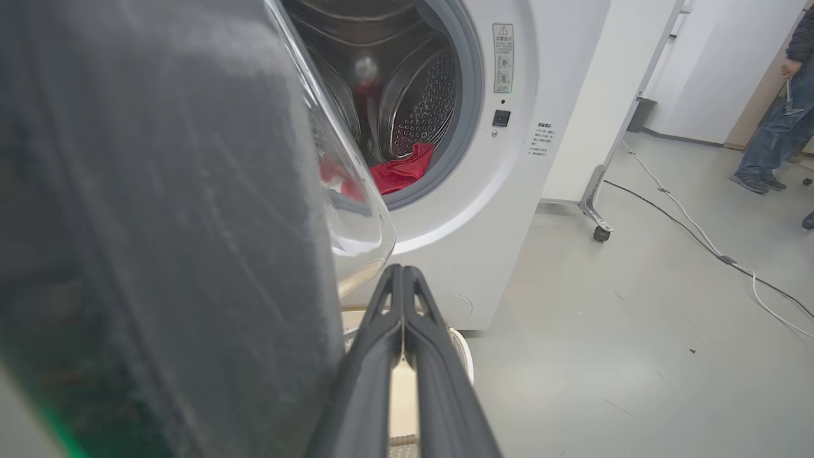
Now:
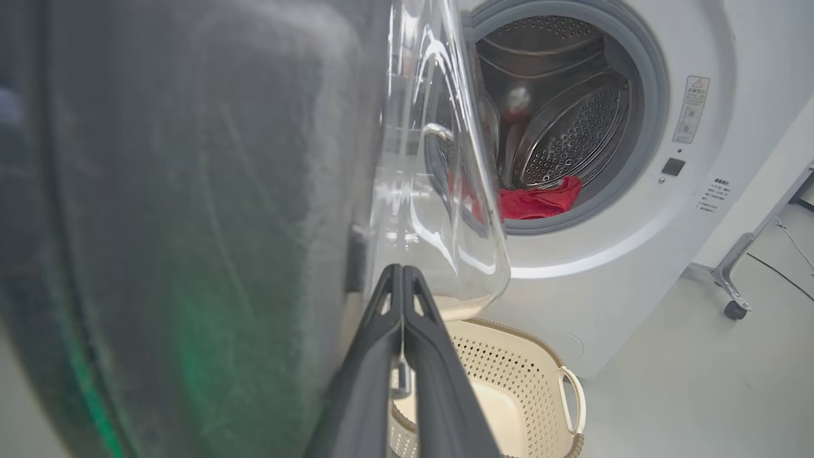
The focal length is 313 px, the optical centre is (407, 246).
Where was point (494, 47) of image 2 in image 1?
[324, 15]
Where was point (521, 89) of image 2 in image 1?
[366, 59]
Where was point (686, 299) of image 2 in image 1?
[562, 234]
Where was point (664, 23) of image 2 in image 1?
out of view
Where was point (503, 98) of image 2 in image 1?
[351, 71]
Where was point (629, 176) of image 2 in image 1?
[465, 134]
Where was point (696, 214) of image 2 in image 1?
[530, 160]
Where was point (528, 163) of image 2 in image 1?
[393, 135]
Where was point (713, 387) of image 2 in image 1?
[590, 305]
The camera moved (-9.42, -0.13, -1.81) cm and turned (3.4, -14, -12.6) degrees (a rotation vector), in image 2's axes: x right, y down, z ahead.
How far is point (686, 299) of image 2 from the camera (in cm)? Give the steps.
Same point in image 1: (562, 234)
Lens distortion: too large to triangulate
Depth by eye ~ 98.8 cm
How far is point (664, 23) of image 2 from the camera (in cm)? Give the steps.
Same point in image 1: out of view, so can't triangulate
Depth by eye ~ 33.1 cm
